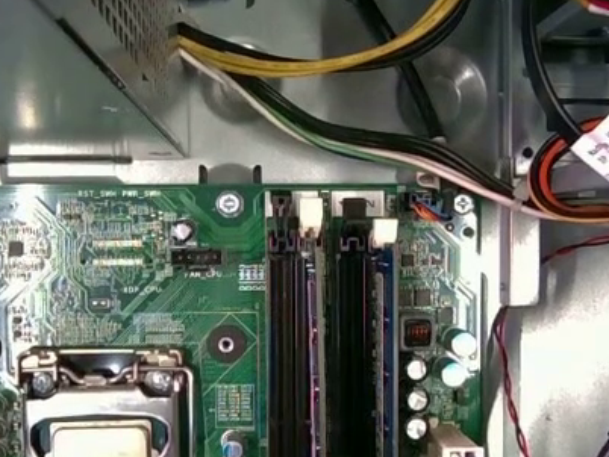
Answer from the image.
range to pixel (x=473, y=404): 0.19m.
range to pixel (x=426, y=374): 0.18m.
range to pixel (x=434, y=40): 0.15m.
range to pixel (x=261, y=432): 0.18m.
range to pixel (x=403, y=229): 0.19m.
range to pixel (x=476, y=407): 0.19m.
